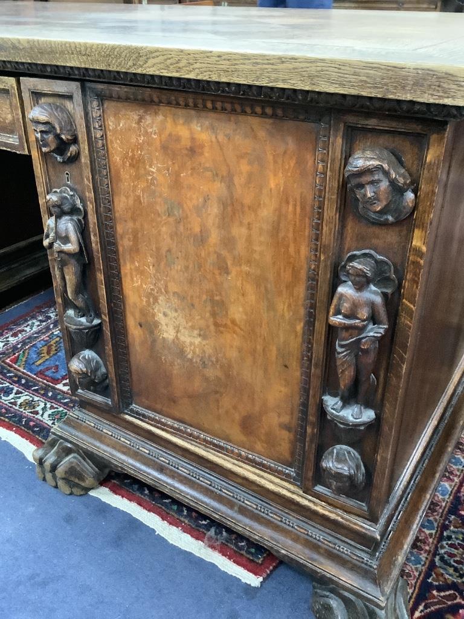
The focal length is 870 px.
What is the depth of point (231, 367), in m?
1.26
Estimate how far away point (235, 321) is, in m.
1.22
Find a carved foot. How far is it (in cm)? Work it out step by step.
Pixel: (68, 467)
Endpoints: (33, 453), (99, 482)
Size in pixels = sqrt((99 - 33)^2 + (482 - 453)^2) = 72 px
True size ≈ 12.4 cm
Distance from the camera = focal length * true size / size in pixels = 870 * 12.4 / 72 = 149.8 cm
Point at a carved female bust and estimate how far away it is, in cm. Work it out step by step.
Pixel: (380, 185)
Endpoints: (360, 150), (400, 220)
Size in pixels = sqrt((400 - 360)^2 + (220 - 150)^2) = 81 px
True size ≈ 9.2 cm
Distance from the camera = focal length * true size / size in pixels = 870 * 9.2 / 81 = 98.8 cm
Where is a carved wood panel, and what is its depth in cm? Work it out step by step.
Pixel: (192, 265)
Endpoints: (189, 98), (245, 460)
Size in pixels = sqrt((245 - 189)^2 + (460 - 98)^2) = 366 px
True size ≈ 50.4 cm
Distance from the camera = focal length * true size / size in pixels = 870 * 50.4 / 366 = 119.8 cm
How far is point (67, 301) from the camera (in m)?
1.40
